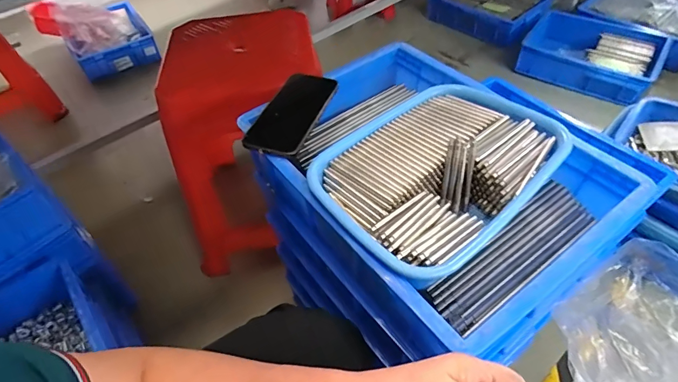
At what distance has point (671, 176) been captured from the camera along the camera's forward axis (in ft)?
2.331

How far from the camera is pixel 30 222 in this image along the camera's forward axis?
2.020 ft

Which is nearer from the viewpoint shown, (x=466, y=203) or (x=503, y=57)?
(x=466, y=203)

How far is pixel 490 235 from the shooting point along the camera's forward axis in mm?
392

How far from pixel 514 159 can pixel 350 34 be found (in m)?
1.474

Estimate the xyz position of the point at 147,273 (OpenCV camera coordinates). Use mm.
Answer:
(-467, 202, 955)

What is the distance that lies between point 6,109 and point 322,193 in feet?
4.218

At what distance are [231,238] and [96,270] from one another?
10.37 inches

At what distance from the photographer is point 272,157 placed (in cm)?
48.2

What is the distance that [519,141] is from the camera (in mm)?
484

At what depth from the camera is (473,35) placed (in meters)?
1.716

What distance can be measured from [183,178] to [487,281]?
0.576m

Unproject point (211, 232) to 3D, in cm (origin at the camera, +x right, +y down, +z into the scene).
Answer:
(-27.4, 8.8, 84.8)

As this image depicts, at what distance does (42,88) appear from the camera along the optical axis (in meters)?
1.219

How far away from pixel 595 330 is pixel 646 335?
110 millimetres

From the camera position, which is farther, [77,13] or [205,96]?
[77,13]

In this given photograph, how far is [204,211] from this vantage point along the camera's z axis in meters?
0.816

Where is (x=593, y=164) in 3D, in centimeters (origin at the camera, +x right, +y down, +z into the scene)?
(29.4, -3.0, 47.0)

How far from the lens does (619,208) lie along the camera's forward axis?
41.7 cm

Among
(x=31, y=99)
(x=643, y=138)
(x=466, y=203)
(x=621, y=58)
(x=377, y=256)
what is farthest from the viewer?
(x=621, y=58)

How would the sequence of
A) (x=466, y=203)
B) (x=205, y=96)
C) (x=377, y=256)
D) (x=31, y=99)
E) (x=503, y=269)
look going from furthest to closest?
1. (x=31, y=99)
2. (x=205, y=96)
3. (x=466, y=203)
4. (x=503, y=269)
5. (x=377, y=256)

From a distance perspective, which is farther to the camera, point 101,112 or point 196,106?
point 101,112

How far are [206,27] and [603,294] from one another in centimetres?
96.1
